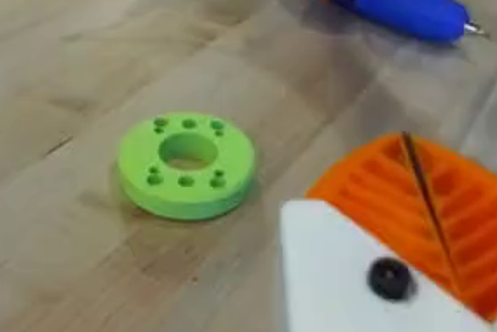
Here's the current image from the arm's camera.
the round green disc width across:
3.3 in
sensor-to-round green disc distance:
16.9 in
